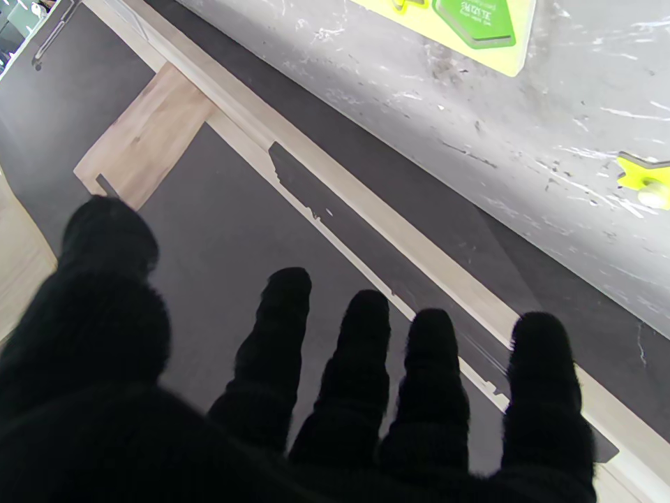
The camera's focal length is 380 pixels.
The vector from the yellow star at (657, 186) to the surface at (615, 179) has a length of 2.2 centimetres.
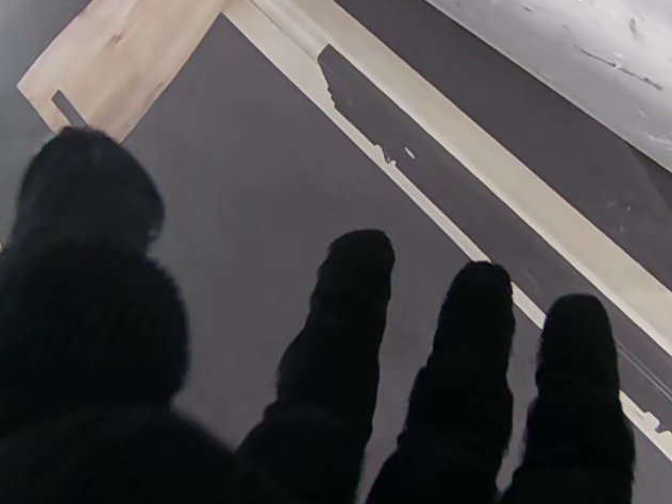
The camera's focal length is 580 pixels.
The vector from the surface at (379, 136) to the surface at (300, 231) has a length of 11.5 centimetres.
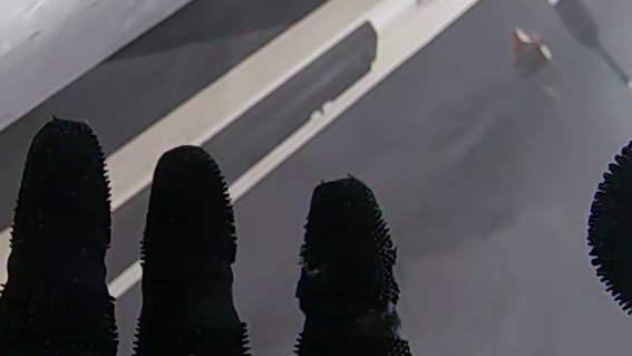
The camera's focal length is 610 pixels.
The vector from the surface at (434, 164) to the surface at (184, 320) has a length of 61.1 centimetres.
